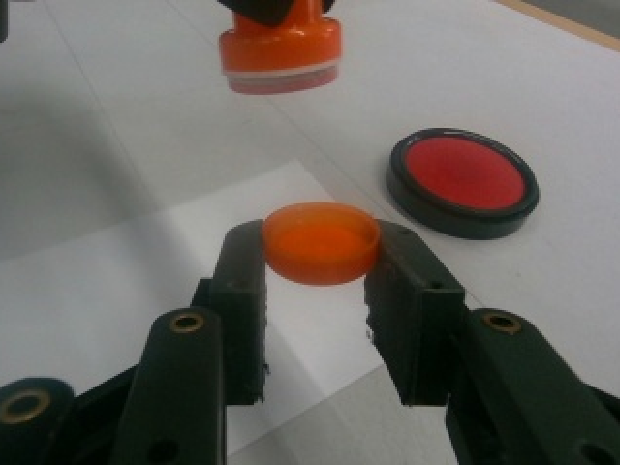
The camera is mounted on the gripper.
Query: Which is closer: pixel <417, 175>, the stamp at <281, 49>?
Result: the stamp at <281, 49>
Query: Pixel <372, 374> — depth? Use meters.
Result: 0.141 meters
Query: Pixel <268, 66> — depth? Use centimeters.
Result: 8.1 centimeters
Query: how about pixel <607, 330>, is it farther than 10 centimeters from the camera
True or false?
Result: true
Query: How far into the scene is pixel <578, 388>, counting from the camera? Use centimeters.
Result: 5.6 centimeters
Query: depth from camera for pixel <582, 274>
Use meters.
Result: 0.183 meters
